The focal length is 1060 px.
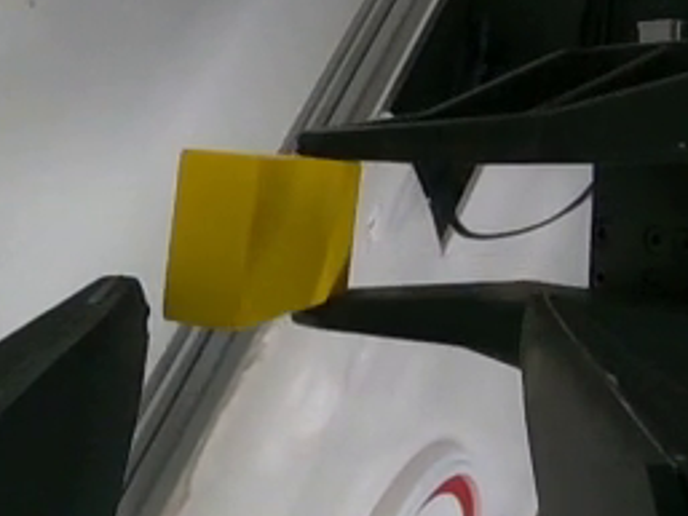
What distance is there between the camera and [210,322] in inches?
5.86

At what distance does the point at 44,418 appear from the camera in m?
0.108

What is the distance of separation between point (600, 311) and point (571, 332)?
64 millimetres

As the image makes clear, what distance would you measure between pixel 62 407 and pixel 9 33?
20.3cm

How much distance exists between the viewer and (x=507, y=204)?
0.654 m

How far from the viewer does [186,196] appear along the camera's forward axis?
0.146 metres

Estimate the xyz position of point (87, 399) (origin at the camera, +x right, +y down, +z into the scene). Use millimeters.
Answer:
(-30, 16, 124)

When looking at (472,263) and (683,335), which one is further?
(472,263)

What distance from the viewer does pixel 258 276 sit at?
152 mm

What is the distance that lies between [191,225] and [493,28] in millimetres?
412

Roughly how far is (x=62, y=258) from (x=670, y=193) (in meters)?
0.193

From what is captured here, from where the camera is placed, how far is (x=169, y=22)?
0.347 m

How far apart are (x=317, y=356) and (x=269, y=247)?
12.99 inches

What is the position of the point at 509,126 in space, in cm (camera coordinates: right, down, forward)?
(2.8, -2.2, 17.8)

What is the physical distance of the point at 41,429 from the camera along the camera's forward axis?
0.107 m

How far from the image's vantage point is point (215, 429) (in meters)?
0.419

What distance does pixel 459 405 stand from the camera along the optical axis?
0.660m

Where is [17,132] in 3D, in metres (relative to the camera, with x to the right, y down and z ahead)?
(-0.093, -0.036, 0.301)
